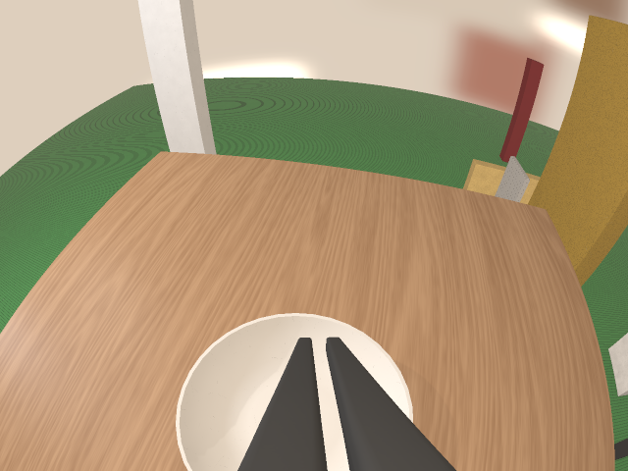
Estimate the distance between the camera and the bowl @ [251, 379]. 236 mm
Looking at this photo, would you say the point at [437, 256] is nearer to the camera than the point at [405, 368]? No
Need to know if the point at [575, 332] is further from the camera than the point at [74, 373]. Yes
